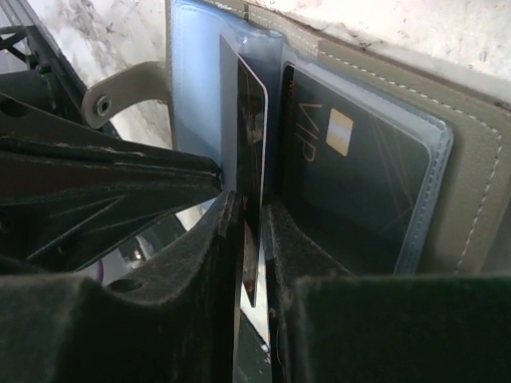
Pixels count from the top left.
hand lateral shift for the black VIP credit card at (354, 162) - 2.8 centimeters to the right
